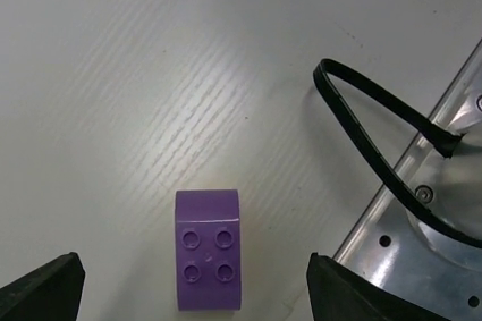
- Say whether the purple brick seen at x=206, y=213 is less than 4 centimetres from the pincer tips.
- No
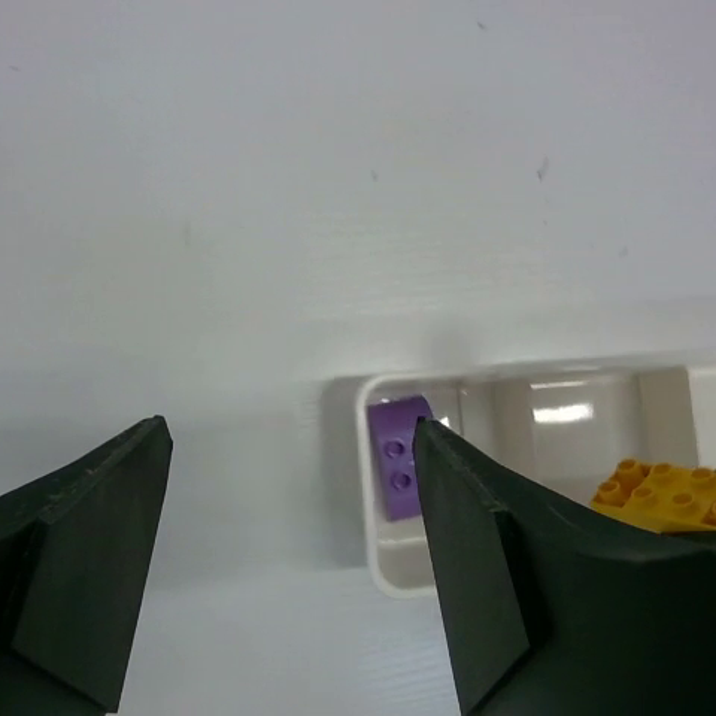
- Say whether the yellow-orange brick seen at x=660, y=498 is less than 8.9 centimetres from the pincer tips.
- No
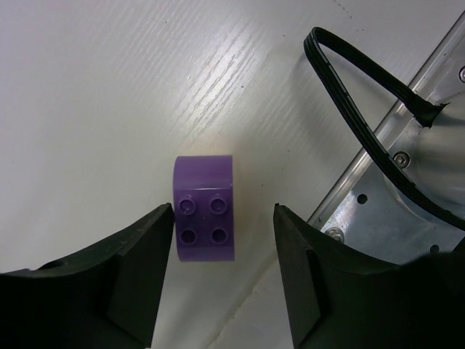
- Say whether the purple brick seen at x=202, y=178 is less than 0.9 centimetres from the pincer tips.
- No
